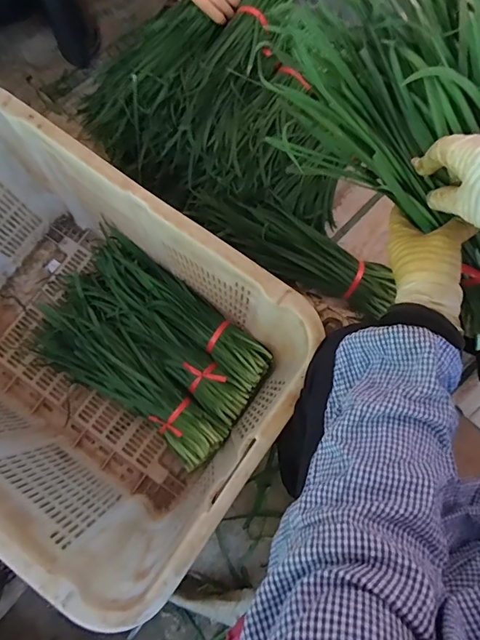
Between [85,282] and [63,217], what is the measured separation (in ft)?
0.53

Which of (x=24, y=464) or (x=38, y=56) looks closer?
(x=24, y=464)

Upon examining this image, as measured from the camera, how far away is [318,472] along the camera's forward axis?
34.2 centimetres

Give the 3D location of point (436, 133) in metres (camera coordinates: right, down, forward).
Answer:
(0.183, -0.174, 0.401)

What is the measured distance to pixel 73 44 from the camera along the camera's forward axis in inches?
32.97

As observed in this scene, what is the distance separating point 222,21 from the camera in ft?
2.55

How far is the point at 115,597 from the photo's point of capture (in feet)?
1.68

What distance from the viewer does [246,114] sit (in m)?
0.80

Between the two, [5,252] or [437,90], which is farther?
[5,252]

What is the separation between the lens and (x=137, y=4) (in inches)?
37.93

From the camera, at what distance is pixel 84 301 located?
0.80m

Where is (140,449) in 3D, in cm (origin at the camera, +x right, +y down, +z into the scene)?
(-19.0, 24.6, 81.5)

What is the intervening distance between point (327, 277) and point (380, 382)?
484 millimetres

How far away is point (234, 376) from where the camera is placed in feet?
2.55

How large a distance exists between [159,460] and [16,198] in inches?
21.41

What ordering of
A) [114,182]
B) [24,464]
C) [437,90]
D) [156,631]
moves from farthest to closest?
[156,631], [24,464], [114,182], [437,90]

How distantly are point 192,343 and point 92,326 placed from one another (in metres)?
0.18

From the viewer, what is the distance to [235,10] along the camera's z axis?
78.3cm

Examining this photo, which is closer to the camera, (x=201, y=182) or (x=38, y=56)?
(x=201, y=182)

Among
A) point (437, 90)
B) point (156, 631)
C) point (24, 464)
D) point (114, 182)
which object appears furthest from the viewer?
point (156, 631)

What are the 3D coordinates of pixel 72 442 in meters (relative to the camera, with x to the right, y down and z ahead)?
(-0.314, 0.230, 0.805)

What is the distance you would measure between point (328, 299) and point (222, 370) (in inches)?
10.08

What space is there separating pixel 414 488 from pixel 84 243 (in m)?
0.76
